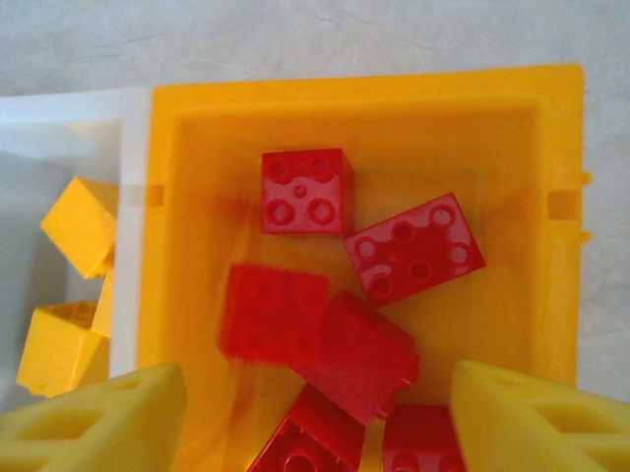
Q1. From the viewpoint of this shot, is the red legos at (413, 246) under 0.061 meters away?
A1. no

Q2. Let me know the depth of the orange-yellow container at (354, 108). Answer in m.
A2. 0.108 meters

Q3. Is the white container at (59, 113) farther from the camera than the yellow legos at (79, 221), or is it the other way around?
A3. the yellow legos

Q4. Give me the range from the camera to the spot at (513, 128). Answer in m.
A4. 0.105 meters

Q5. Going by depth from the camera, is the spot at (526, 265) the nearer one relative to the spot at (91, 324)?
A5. yes

